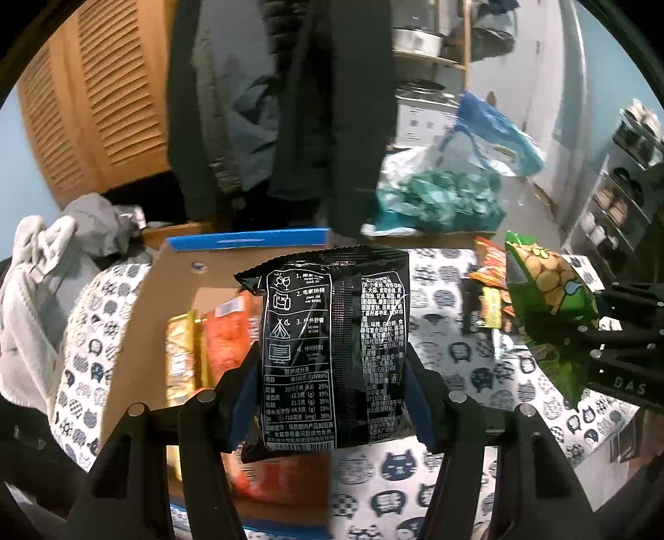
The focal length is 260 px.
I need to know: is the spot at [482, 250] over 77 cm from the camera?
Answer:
no
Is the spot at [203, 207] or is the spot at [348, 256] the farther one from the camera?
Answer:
spot at [203, 207]
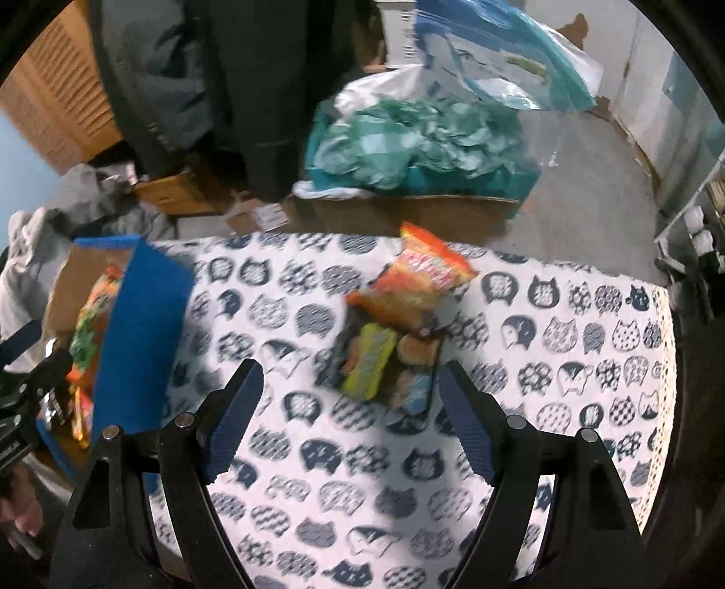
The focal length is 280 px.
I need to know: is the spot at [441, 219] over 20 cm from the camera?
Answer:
yes
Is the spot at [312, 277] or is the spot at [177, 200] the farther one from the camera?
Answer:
spot at [177, 200]
